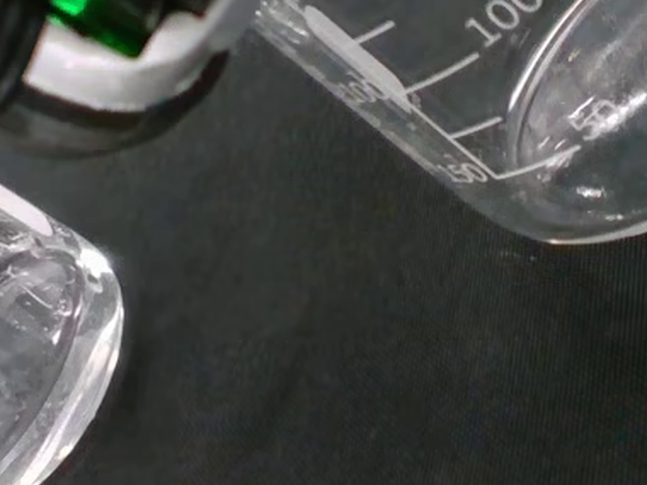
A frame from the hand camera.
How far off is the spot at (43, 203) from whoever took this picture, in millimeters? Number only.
253
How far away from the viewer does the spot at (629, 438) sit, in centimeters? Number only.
13.6
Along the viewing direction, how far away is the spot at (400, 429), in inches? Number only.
6.2
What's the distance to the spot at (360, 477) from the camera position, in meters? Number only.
0.157
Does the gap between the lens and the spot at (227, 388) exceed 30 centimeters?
No.
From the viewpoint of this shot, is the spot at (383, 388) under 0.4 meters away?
Yes.
